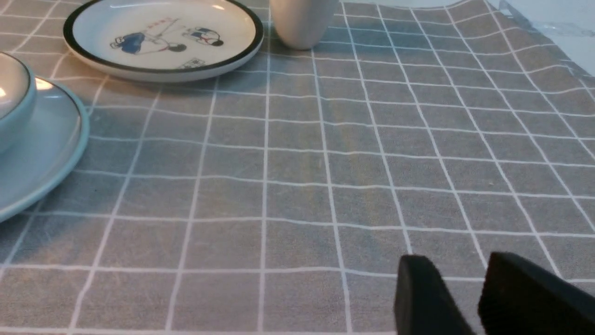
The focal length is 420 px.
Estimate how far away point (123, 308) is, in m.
0.233
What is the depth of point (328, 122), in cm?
38.1
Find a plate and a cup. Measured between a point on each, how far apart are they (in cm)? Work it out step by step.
Plate: at (166, 41), depth ≈ 44.2 cm
Cup: at (302, 16), depth ≈ 43.7 cm
Difference across the image ≈ 14.4 cm
Depth difference = 44.2 - 43.7 = 0.5 cm
Distance = √(difference across the image² + depth difference²) = √(14.4² + 0.5²) = 14.4 cm
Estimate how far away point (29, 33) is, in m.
0.431
